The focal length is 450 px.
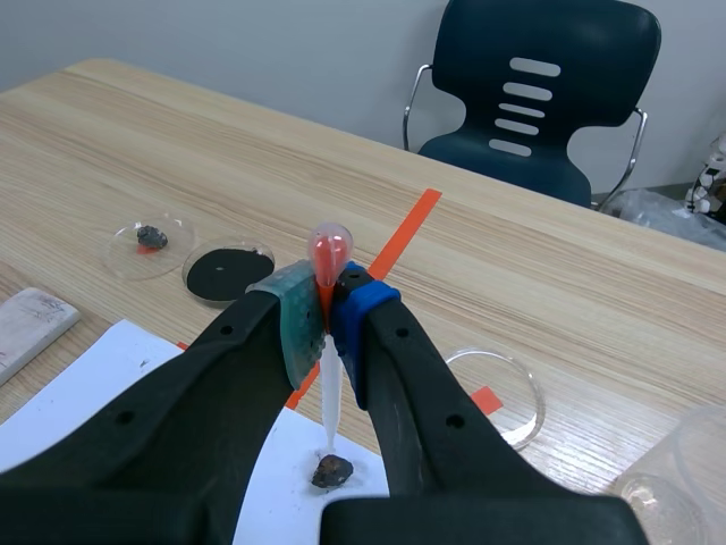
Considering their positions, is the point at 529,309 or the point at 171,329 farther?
the point at 529,309

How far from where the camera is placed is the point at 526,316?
0.428 m

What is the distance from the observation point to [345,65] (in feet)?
3.718

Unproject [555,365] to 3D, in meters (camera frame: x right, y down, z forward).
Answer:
(0.164, 0.084, 0.392)

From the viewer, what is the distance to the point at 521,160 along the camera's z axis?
110.3 cm

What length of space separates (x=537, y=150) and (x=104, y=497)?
46.56 inches

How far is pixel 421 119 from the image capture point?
1230 mm

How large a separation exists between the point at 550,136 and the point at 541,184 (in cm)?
12.1

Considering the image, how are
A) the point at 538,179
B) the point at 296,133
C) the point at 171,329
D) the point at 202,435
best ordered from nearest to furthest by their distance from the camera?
the point at 202,435, the point at 171,329, the point at 296,133, the point at 538,179

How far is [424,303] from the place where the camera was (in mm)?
433

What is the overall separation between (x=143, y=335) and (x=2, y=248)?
210 mm

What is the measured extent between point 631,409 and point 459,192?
301 mm

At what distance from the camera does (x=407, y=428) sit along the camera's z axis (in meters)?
0.070

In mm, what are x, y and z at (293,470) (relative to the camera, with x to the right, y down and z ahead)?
(-56, 145, 320)

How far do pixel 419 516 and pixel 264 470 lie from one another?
310 millimetres

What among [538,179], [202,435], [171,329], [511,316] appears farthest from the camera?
[538,179]

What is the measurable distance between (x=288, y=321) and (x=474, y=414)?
5.1 cm

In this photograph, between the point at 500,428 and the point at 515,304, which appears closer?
the point at 500,428

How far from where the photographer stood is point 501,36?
919 mm

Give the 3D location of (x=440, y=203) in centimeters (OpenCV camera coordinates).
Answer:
(8.5, -8.0, 53.5)

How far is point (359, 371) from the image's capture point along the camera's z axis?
103 millimetres

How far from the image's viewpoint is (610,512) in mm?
45

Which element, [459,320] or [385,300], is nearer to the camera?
[385,300]
